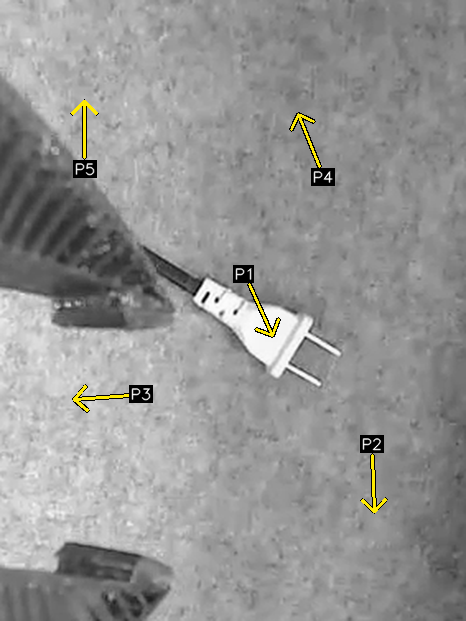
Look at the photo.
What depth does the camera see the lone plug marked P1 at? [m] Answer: 0.250 m
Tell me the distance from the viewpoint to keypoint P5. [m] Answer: 0.243 m
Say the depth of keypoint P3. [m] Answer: 0.257 m
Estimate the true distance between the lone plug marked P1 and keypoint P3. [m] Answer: 0.071 m
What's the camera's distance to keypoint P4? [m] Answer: 0.252 m
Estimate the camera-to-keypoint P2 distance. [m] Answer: 0.277 m
